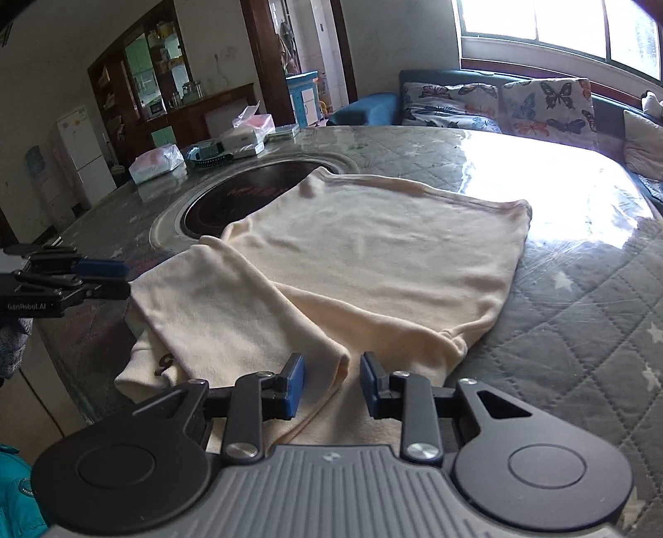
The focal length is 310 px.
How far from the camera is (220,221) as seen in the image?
0.379 metres

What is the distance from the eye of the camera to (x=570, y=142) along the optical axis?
1.231m

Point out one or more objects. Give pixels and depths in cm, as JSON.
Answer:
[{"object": "round table", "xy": [580, 289], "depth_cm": 18.8}]

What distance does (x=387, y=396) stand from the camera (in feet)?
0.291

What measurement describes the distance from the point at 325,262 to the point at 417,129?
1.485 feet

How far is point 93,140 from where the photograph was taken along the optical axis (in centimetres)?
279.5

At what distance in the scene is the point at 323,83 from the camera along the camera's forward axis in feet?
12.036

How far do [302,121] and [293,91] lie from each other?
1.311 ft

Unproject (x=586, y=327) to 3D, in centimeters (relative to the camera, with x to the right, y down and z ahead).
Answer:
(18.4, 2.9, 16.4)

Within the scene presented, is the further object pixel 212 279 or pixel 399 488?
pixel 212 279

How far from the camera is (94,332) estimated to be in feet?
0.827

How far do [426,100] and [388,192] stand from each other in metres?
1.683

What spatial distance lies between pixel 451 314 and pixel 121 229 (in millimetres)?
530

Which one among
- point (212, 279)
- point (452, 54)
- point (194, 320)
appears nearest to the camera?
point (194, 320)

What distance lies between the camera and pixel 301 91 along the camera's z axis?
2.940 m

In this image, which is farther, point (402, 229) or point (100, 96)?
point (100, 96)

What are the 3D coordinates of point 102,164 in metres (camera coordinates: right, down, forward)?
(-3.067, -1.639, 3.033)

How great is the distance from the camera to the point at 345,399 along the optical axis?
14.5cm
